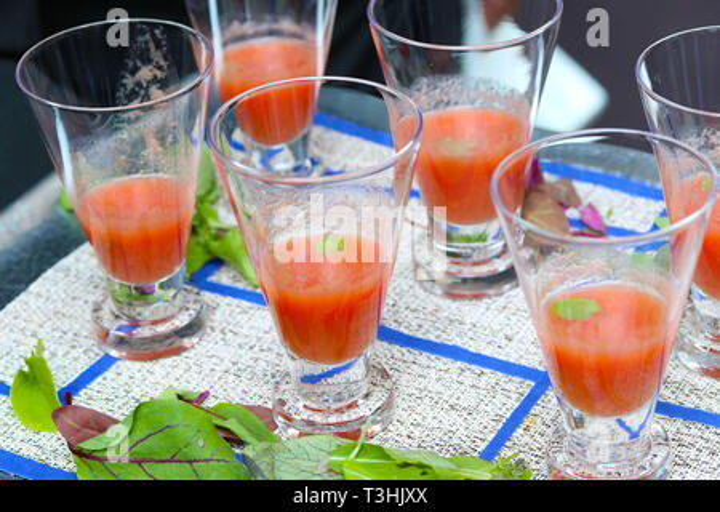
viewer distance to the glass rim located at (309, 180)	52.6 cm
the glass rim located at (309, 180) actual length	6.7 cm
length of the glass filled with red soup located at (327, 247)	11.0 cm
